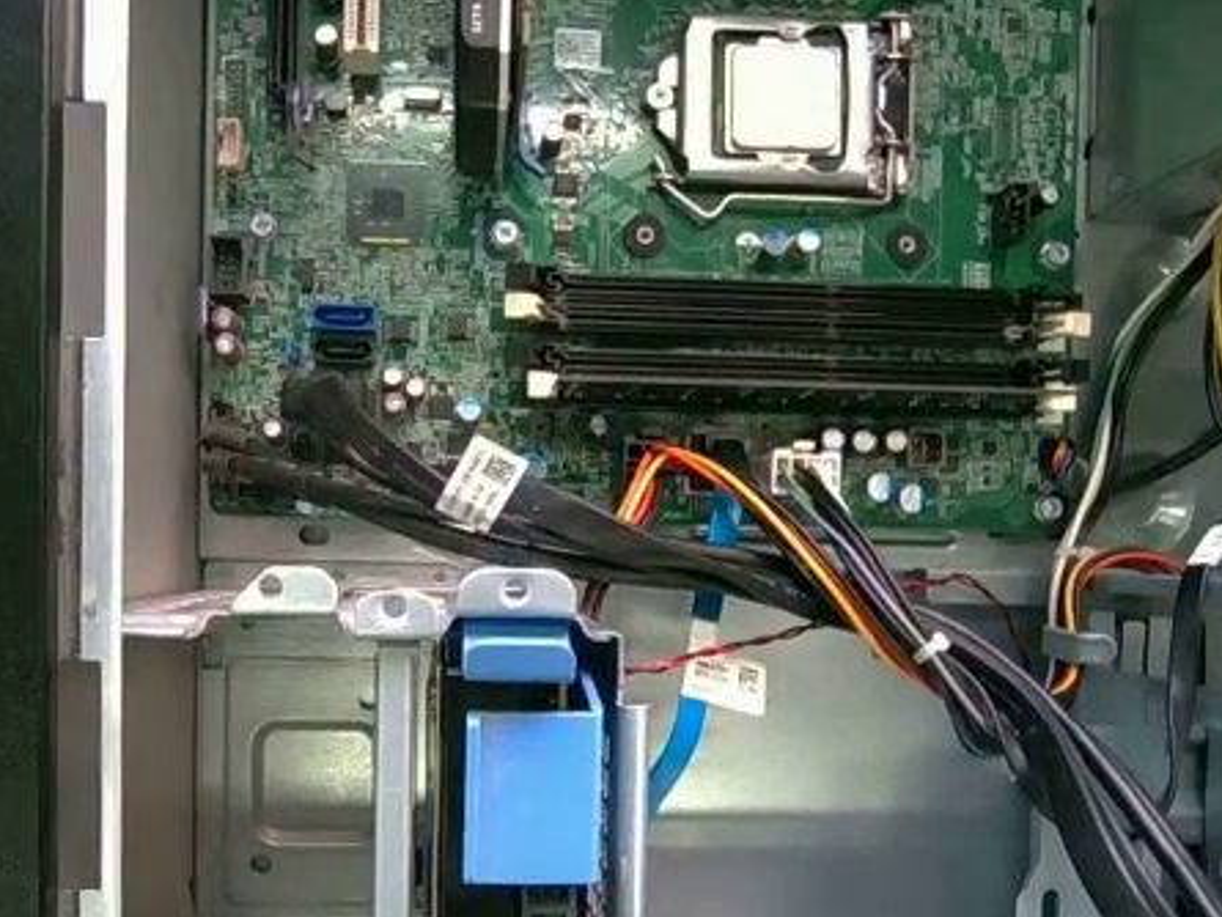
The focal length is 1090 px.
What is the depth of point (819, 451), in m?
0.300
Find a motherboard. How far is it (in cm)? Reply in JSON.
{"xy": [597, 182], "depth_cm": 30.1}
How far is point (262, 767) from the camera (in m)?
0.314
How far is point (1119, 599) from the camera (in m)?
0.279
